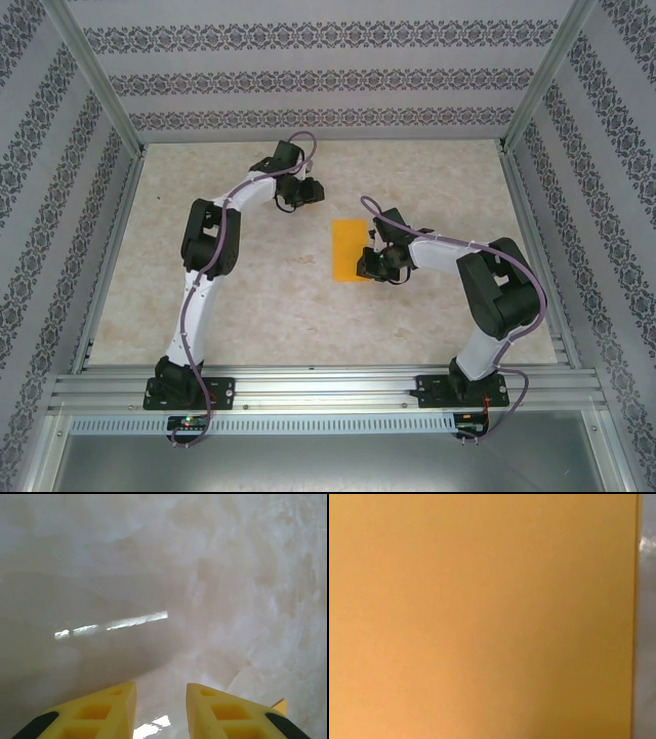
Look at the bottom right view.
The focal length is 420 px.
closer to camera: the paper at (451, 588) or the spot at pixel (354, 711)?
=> the paper at (451, 588)
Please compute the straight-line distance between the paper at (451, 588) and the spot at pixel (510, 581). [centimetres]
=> 1.4 centimetres
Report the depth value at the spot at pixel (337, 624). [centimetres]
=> 10.7 centimetres
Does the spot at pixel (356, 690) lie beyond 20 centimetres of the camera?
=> no
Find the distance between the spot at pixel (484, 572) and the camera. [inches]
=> 3.2 inches
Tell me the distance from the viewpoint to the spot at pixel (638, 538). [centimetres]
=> 6.7 centimetres
